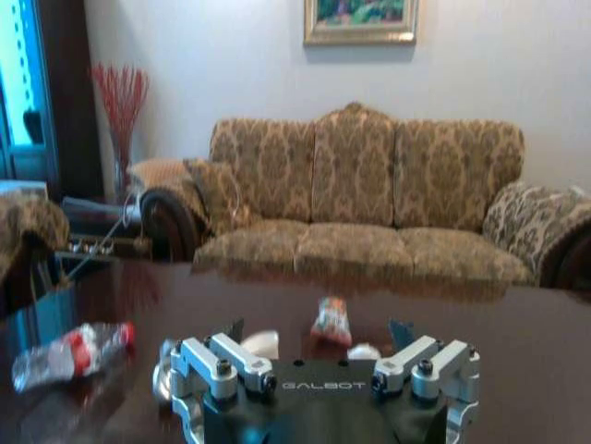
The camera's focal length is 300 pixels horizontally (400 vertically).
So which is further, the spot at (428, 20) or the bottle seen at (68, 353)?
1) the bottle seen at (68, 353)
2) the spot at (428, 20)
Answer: 2
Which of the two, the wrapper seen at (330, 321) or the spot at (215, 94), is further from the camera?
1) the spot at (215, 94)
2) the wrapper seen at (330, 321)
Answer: 1
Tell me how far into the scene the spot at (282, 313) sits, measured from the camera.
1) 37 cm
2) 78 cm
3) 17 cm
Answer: 2
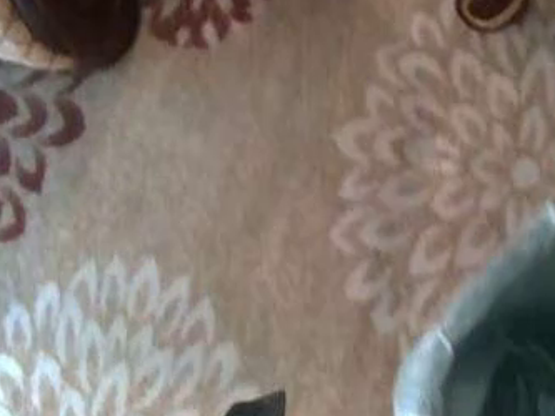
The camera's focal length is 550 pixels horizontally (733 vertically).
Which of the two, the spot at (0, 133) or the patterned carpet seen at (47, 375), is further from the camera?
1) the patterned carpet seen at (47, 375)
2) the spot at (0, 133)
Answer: 2
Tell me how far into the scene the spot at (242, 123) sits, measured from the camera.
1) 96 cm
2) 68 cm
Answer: 2
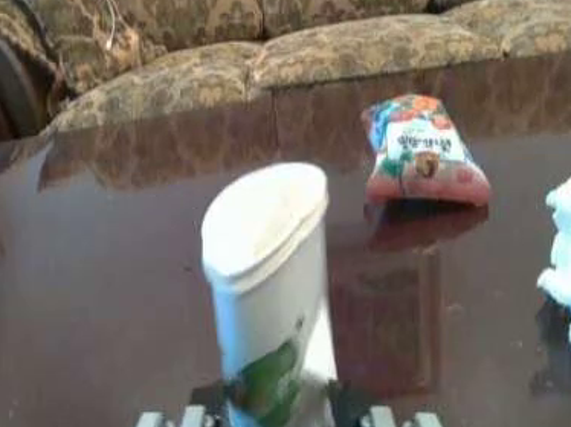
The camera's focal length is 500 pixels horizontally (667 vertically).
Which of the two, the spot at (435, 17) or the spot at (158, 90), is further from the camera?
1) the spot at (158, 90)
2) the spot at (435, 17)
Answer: 2
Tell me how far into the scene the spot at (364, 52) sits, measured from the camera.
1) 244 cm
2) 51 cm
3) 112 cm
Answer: 3
